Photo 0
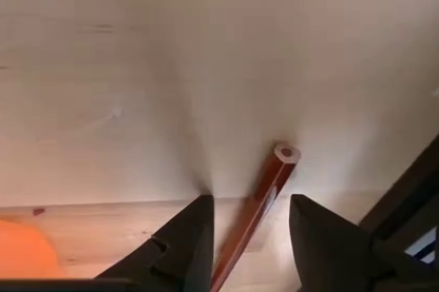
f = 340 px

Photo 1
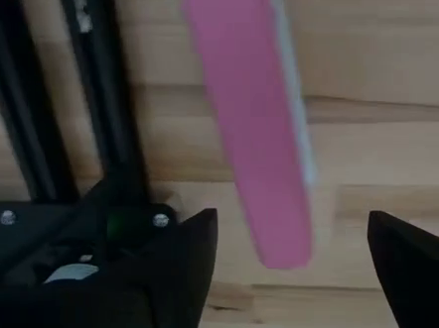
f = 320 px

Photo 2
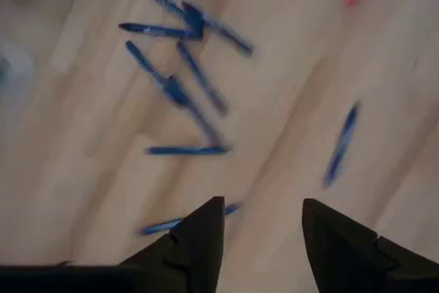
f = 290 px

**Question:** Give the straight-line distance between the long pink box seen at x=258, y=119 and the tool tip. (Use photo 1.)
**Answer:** About 47 mm.

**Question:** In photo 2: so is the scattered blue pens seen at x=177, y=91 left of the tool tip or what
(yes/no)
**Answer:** yes

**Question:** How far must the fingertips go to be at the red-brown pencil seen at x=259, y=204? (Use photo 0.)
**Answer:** 6 mm.

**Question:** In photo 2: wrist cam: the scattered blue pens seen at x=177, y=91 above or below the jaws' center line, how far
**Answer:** 23 mm up.

